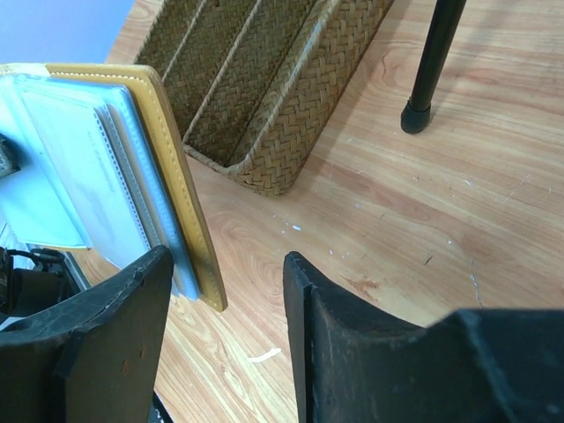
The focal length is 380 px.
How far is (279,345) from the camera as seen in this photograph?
29.9 cm

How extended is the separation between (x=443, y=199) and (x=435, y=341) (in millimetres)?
246

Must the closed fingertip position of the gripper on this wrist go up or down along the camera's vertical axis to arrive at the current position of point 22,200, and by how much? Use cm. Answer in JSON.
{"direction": "up", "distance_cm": 2.3}

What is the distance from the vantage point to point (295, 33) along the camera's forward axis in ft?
1.222

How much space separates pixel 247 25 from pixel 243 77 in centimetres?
4.4

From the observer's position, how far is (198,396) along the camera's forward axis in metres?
0.329

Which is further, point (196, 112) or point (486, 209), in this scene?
point (196, 112)

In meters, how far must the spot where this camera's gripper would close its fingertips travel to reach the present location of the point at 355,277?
0.155

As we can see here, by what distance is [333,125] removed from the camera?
0.326m

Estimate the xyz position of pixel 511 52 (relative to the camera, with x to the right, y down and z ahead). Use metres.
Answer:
(0.150, -0.105, 0.263)

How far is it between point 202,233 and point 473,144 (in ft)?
0.681

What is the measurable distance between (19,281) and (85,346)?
0.482 metres

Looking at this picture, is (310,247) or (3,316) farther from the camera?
(3,316)

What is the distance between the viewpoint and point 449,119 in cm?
27.4

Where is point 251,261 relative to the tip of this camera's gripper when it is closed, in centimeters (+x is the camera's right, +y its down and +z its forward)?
(-0.5, 2.7, 18.9)

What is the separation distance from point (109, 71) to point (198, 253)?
6.8cm

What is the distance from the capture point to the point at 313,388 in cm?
7.8

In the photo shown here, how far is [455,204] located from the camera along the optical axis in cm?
25.8

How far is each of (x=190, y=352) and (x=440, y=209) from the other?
0.810 feet

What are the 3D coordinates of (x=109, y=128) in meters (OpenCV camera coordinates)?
(-0.055, -0.027, 0.115)

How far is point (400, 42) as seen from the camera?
0.312 m

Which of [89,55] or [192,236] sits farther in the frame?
[89,55]

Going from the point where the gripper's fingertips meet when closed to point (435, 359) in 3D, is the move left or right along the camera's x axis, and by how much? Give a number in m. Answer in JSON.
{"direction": "right", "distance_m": 0.036}

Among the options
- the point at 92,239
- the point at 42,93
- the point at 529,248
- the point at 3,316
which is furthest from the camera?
the point at 3,316

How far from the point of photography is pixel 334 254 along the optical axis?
0.295 meters

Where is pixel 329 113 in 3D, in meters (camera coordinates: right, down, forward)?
(0.039, -0.083, 0.324)

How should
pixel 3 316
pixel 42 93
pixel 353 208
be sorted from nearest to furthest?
pixel 42 93, pixel 353 208, pixel 3 316
